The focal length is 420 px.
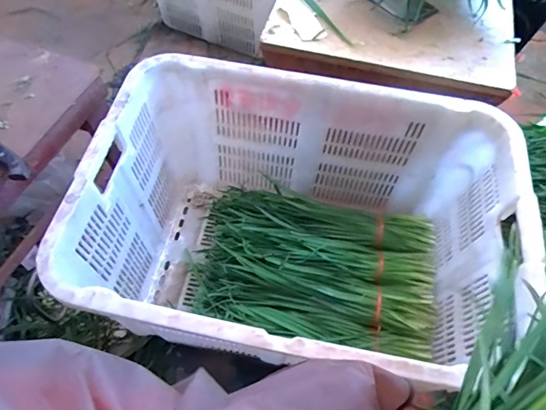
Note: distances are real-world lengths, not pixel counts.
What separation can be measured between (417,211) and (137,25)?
1.05m

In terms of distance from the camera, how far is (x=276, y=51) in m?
0.80

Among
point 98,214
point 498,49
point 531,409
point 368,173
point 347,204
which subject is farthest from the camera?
point 347,204

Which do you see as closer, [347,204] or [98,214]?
[98,214]

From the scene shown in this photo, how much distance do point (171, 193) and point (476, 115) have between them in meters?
0.64

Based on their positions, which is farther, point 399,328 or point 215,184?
point 215,184

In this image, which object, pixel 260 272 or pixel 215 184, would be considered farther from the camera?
pixel 215 184

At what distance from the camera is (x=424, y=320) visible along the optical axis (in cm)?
80.3

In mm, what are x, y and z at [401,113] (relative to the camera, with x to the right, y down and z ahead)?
(233, -166, 764)

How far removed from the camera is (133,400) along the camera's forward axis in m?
0.30

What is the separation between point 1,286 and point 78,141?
0.29 meters

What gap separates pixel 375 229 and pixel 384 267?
3.33 inches

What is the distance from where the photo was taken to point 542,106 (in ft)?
3.94

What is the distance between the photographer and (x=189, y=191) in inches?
39.63

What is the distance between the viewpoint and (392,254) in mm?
889

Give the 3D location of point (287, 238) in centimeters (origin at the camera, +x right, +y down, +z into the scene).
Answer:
(3.0, 6.8, 86.8)

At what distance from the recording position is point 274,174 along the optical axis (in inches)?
38.08

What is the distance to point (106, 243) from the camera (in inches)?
27.14

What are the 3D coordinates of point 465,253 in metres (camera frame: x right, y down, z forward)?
(0.348, 0.087, 0.769)

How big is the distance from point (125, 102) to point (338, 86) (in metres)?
0.37

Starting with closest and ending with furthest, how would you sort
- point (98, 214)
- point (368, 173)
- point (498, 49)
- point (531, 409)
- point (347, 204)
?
point (531, 409), point (98, 214), point (498, 49), point (368, 173), point (347, 204)

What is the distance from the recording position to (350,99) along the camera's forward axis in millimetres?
753

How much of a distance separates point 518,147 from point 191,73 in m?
0.57
